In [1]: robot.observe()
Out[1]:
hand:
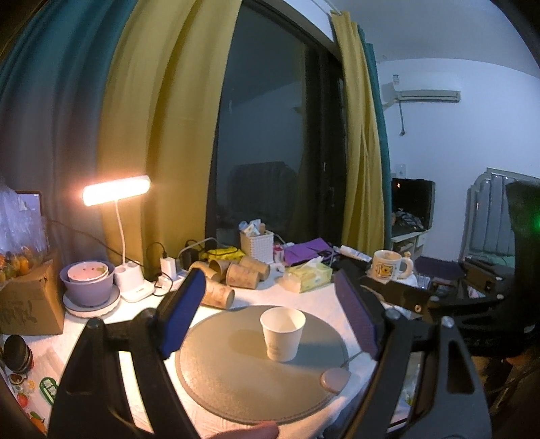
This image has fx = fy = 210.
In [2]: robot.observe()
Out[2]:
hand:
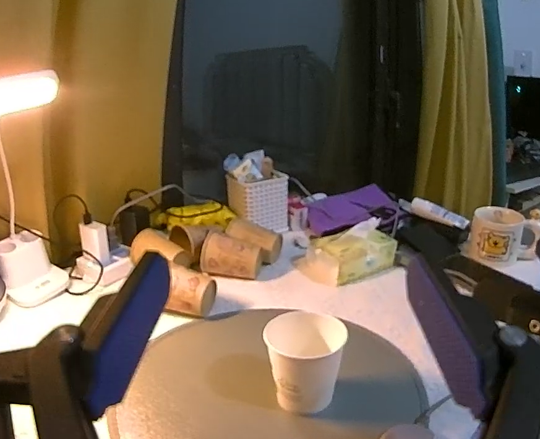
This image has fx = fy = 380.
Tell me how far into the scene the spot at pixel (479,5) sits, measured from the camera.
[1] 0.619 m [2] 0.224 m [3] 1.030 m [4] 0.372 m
3
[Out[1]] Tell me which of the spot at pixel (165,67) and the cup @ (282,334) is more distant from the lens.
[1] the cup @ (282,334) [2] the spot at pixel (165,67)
2
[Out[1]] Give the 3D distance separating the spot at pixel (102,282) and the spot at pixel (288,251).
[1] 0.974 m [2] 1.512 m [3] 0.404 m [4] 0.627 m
4
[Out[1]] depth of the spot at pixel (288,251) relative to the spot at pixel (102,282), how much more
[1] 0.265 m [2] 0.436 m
2
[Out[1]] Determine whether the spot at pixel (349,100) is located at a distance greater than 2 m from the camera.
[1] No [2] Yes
1
